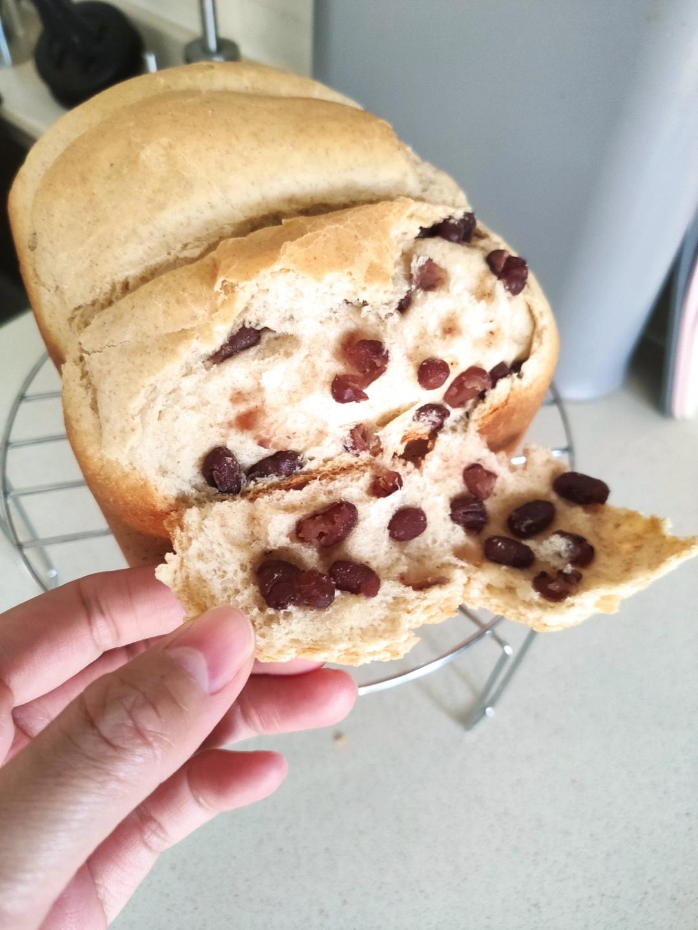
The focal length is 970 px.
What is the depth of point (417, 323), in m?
0.190
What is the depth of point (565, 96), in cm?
22.6
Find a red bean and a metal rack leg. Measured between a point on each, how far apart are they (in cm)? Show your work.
Red bean: pixel (328, 525), depth: about 18.5 cm
Metal rack leg: pixel (498, 681), depth: about 25.6 cm
Difference across the image: about 6.3 cm
Depth difference = 25.6 - 18.5 = 7.1 cm
Distance = sqrt(difference across the image^2 + depth difference^2) = sqrt(6.3^2 + 7.1^2) = 9.5 cm
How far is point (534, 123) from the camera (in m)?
0.236
